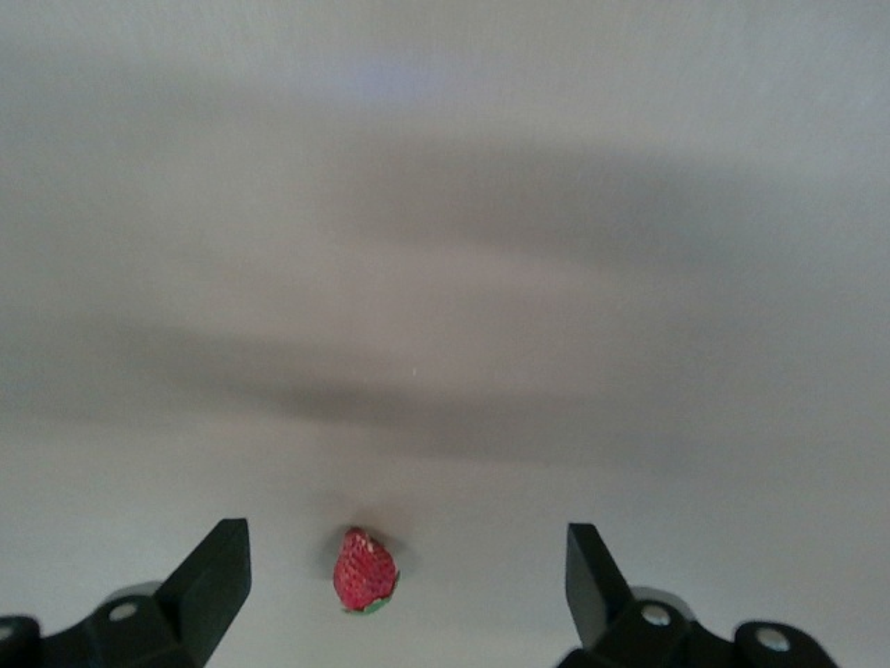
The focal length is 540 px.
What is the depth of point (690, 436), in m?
0.251
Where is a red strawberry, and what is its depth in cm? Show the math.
Pixel: (366, 574)
Opposite edges: (337, 564), (396, 581)
Span in pixels = sqrt((396 - 337)**2 + (581 - 564)**2) = 61 px
Physical span ~ 2.9 cm
Distance = focal length * physical span / span in pixels = 540 * 2.9 / 61 = 25.7 cm
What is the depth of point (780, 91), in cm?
18.6
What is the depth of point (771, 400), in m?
0.245
